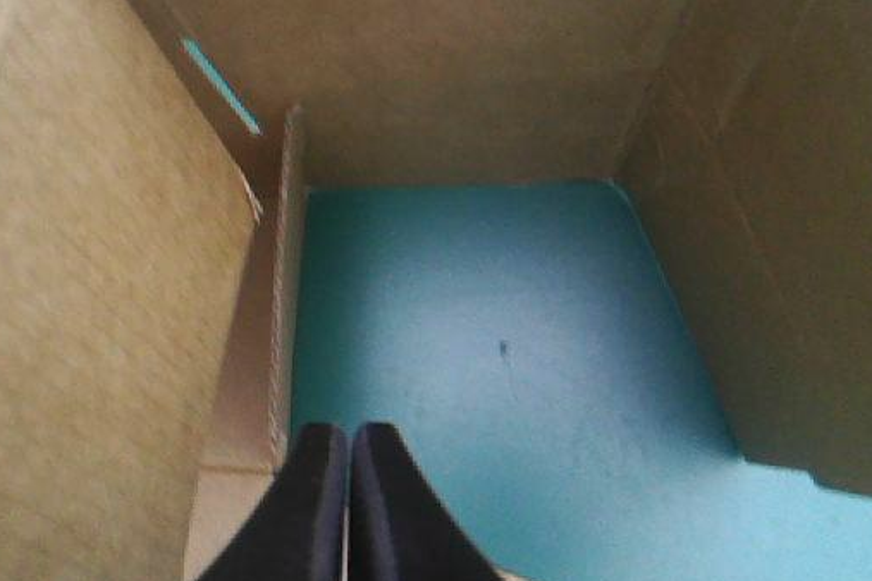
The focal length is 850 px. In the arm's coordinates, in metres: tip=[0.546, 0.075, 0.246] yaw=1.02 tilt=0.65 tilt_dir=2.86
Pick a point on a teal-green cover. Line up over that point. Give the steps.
Teal-green cover: at (494, 336)
Going straight down, the gripper lands at: (435, 489)
Gap right in the image ≈ 0.020 m
Gap up in the image ≈ 0.050 m
Image right, in the arm's axes = (cos(yaw), sin(yaw)) = (cos(1.02), sin(1.02)) = (0.523, 0.852)
Image up, in the arm's axes = (-sin(yaw), cos(yaw)) = (-0.852, 0.523)
Move = gap right × image right + gap up × image up = 0.020 × (0.523, 0.852) + 0.050 × (-0.852, 0.523) = (-0.032, 0.043) m
Target = tip + move = (0.546, 0.075) + (-0.032, 0.043) = (0.514, 0.118) m
Length of the move = √((-0.032)² + 0.043²) = 0.054 m
Lined up to begin with (within 0.02 m)? 0.054 ≥ 0.02, so no
